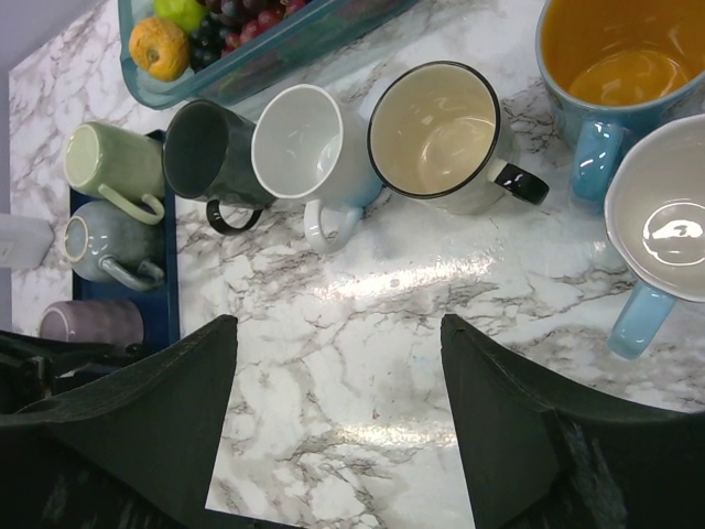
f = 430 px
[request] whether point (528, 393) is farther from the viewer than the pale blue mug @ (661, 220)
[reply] nope
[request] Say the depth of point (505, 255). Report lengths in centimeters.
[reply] 33.2
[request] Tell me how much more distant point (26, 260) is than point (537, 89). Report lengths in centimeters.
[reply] 34.2
